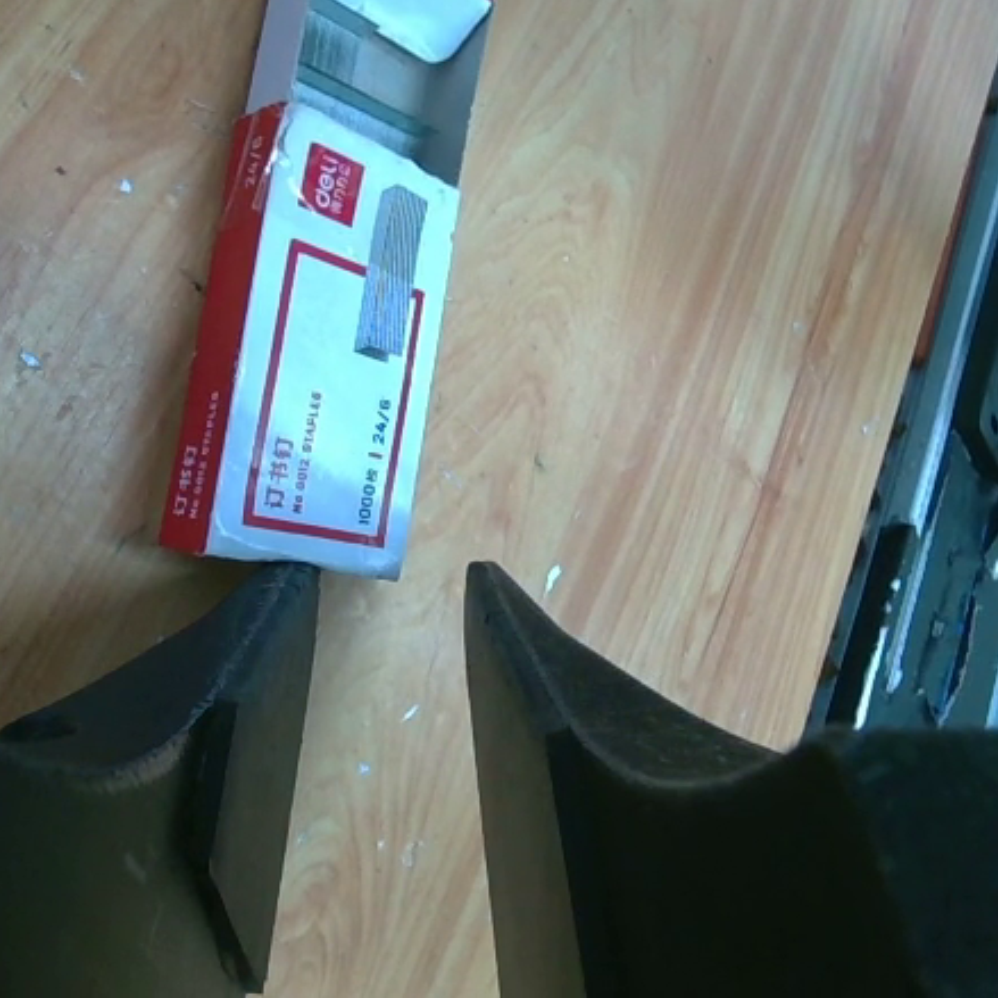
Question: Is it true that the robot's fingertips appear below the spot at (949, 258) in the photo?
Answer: yes

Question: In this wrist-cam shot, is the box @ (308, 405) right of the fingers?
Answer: no

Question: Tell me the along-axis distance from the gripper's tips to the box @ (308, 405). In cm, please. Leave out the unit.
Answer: 1.0

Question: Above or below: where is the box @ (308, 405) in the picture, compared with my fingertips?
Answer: above

